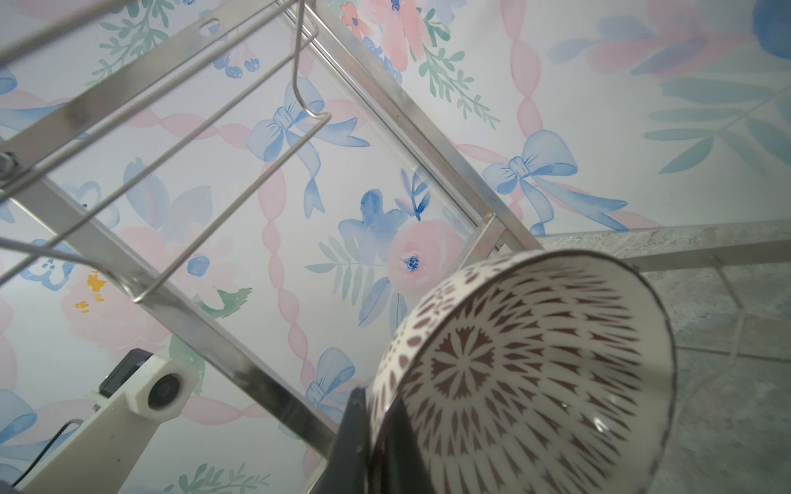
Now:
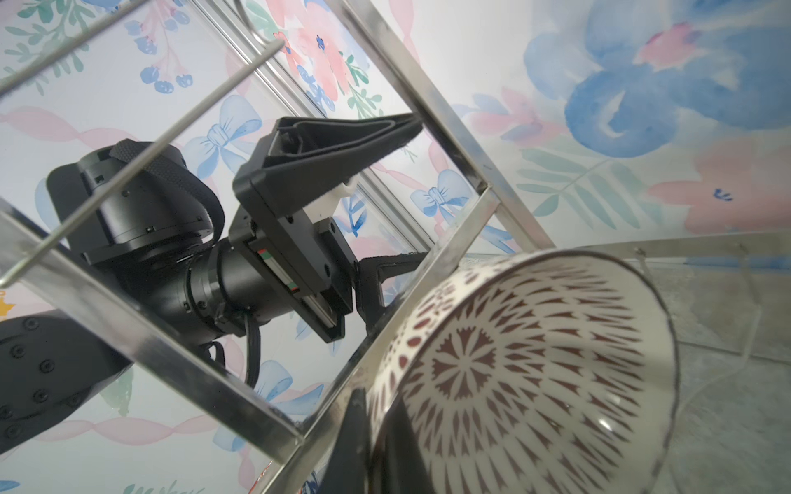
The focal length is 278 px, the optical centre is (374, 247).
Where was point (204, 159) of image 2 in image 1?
[270, 142]
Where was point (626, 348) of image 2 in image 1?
moved
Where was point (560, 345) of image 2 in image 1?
moved
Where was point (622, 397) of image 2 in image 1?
moved
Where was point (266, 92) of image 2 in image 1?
[328, 71]
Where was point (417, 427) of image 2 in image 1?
moved
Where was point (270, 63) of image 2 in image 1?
[334, 41]
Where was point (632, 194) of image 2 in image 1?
out of view
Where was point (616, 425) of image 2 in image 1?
moved
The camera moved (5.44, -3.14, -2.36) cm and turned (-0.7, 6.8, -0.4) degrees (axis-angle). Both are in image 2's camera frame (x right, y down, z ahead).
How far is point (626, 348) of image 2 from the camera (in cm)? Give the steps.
Same point in image 1: it moved, so can't triangulate
Estimated depth ~ 10.8 cm
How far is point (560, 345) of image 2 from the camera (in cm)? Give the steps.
Same point in image 1: it moved, so can't triangulate
Estimated depth ~ 12.1 cm
